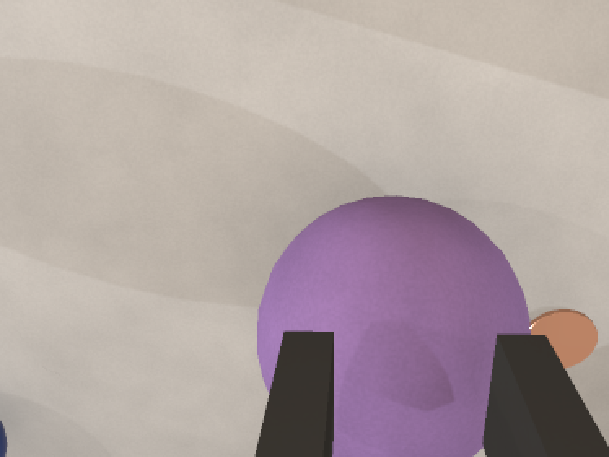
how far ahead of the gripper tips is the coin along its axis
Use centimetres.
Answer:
6.9 centimeters more.
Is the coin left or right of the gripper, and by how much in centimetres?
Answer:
For the coin: 6.0 centimeters to the right.
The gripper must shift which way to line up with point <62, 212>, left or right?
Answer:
Left, I think.
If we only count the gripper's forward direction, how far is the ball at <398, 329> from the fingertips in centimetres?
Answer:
Still 1.0 centimeters.
